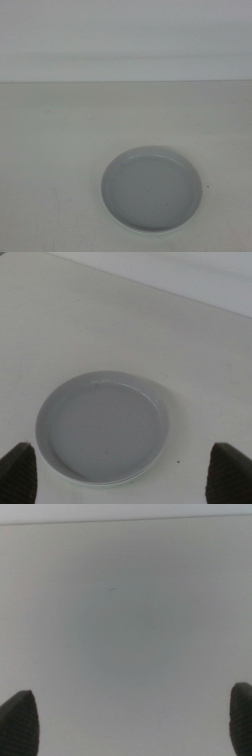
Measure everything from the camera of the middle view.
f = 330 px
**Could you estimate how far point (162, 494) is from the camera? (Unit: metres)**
0.409

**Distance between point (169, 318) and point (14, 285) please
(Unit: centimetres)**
35.6

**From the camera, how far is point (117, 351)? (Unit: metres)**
0.579

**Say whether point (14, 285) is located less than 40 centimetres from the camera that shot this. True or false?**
False.

